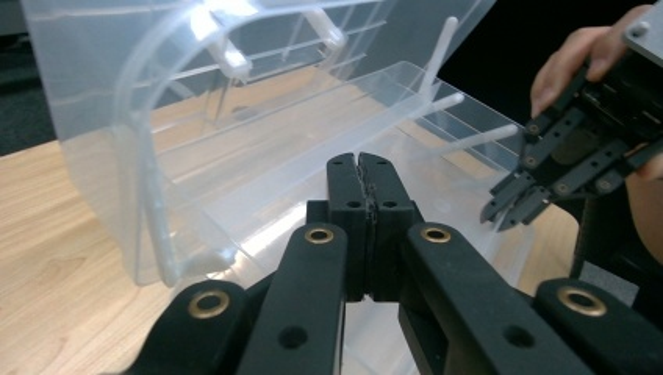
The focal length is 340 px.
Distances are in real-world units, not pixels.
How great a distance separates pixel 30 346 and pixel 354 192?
0.32m

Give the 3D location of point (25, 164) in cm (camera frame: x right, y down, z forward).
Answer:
(-34.4, -2.5, 38.0)

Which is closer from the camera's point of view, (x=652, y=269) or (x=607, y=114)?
(x=607, y=114)

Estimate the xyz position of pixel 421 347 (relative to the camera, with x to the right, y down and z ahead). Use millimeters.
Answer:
(19, 34, 71)

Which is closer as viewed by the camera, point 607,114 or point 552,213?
point 607,114

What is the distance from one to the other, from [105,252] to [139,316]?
0.08 m

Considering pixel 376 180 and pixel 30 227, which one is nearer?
pixel 376 180

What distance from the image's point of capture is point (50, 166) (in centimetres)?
38.7

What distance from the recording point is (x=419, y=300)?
0.08 m

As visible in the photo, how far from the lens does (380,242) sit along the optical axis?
87 mm

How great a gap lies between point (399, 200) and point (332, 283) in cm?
3.6

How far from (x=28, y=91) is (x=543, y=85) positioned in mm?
1860

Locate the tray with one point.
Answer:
[313, 133]

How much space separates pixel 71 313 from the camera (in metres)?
0.29

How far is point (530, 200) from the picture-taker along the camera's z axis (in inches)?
8.83

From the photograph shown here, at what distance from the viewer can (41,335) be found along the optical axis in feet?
0.89

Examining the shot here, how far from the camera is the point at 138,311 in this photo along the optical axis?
0.983 feet

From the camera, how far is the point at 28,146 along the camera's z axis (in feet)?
3.97
